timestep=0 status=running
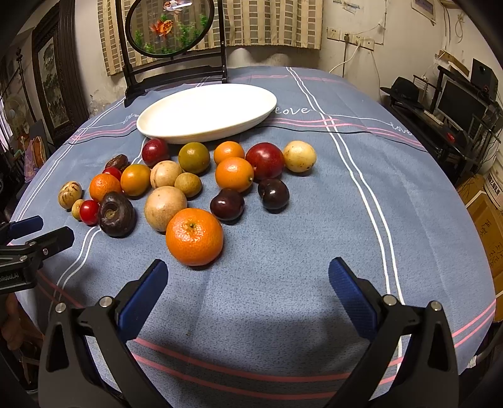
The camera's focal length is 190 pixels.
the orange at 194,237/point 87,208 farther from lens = point 87,208
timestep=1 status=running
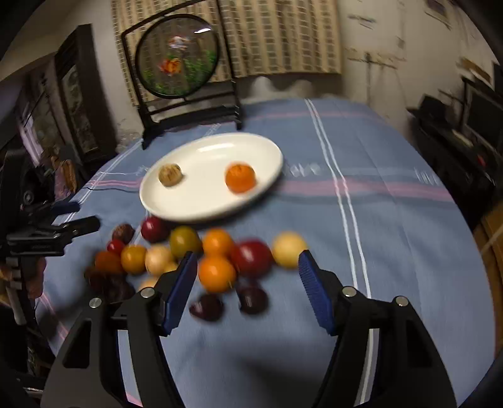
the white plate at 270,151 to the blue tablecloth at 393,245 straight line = 25 cm
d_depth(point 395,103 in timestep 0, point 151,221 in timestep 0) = 71 cm
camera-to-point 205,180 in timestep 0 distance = 22 cm
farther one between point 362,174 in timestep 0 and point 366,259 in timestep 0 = point 362,174 in timestep 0
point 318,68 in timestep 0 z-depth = 95 cm
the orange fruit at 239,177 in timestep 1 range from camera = 27 cm
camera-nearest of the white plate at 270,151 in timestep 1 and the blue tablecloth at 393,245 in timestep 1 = the blue tablecloth
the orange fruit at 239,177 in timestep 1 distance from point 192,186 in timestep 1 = 11 cm
